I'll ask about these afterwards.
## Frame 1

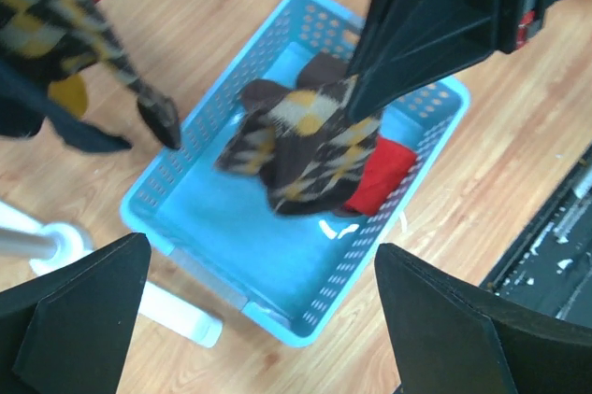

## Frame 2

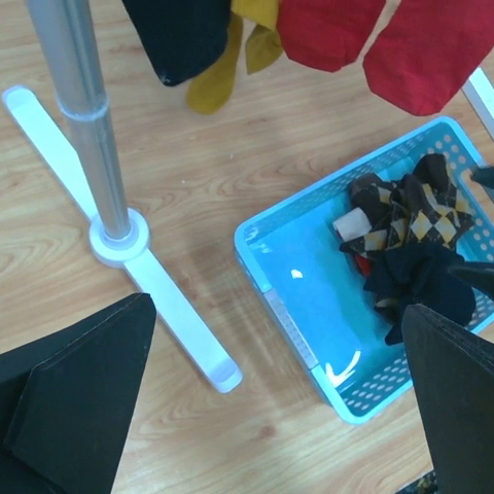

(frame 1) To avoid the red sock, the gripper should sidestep left.
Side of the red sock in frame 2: right.
